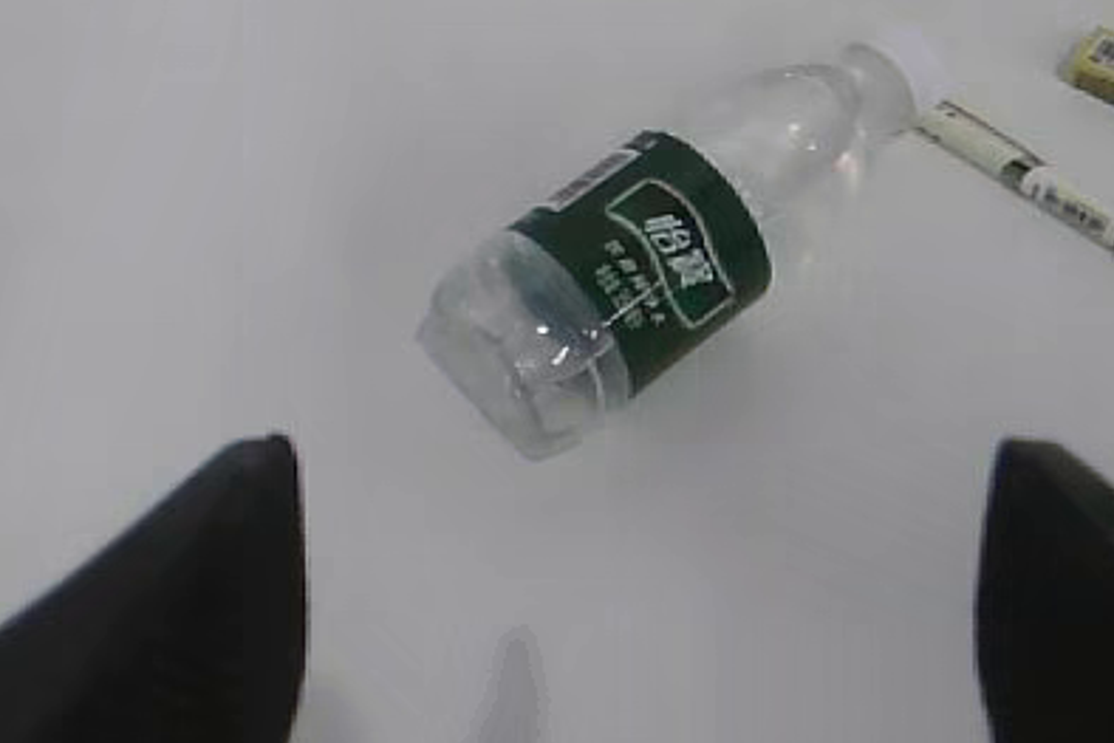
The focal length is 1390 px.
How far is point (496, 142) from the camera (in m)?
0.469
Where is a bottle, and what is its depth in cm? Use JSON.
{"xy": [640, 261], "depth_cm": 36.7}
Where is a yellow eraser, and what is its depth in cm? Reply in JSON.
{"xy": [1109, 63], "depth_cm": 46.5}
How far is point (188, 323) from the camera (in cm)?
42.6
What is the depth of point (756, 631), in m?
0.356
